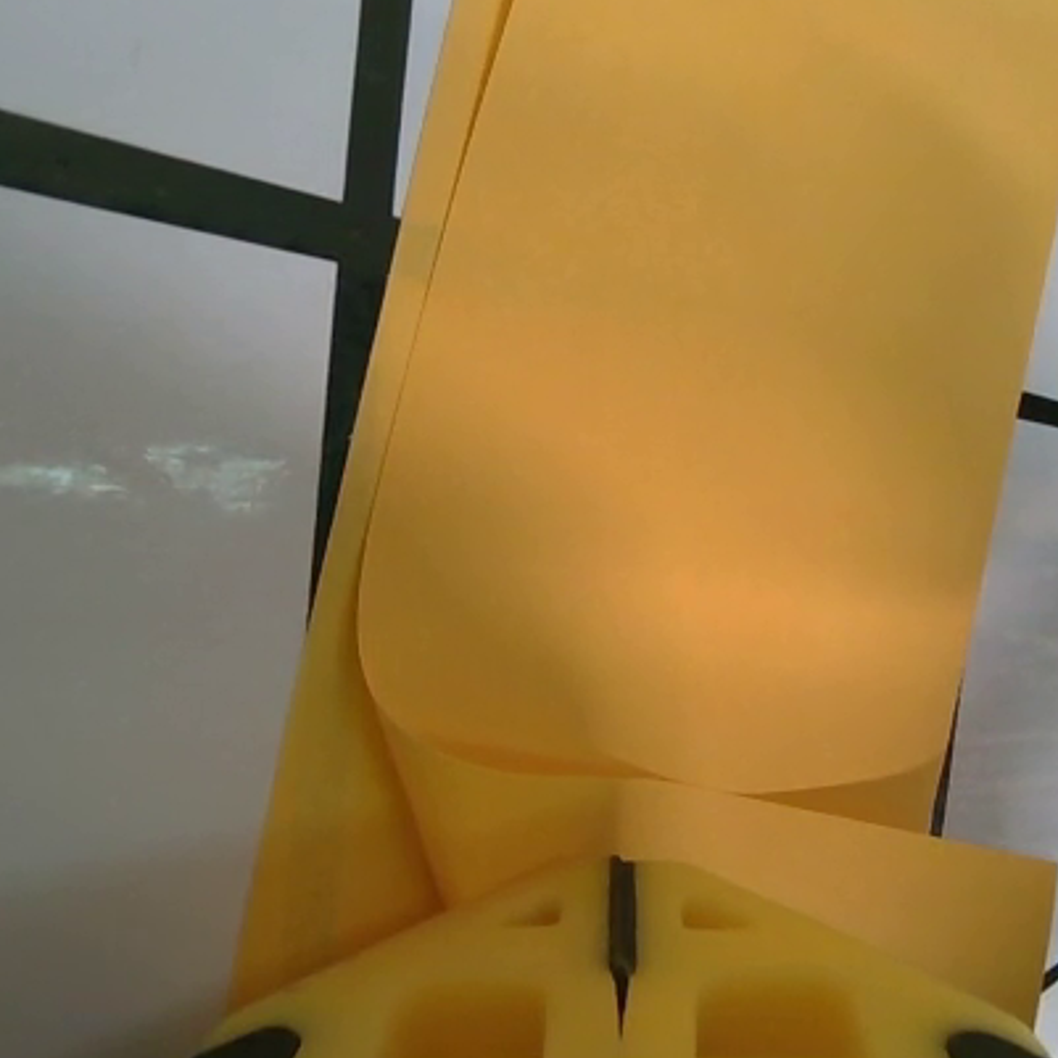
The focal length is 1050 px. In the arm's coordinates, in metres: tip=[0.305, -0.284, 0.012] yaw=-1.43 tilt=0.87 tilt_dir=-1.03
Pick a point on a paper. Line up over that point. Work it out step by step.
Paper: pixel (692, 370)
Going straight down, the gripper lands at: (592, 899)
Error right in the picture ≈ 0.011 m
Error up in the picture ≈ 0.048 m
Picture right, in the arm's axes = (cos(yaw), sin(yaw)) = (cos(-1.43), sin(-1.43)) = (0.140, -0.990)
Picture up, in the arm's axes = (-sin(yaw), cos(yaw)) = (0.990, 0.140)
Move = error right × picture right + error up × picture up = 0.011 × (0.140, -0.990) + 0.048 × (0.990, 0.140) = (0.049, -0.004) m
Goal = tip + move = (0.305, -0.284) + (0.049, -0.004) = (0.354, -0.288) m
Distance to move = √(0.049² + (-0.004)²) = 0.049 m
Already lined up (within 0.02 m)? 0.049 ≥ 0.02, so no
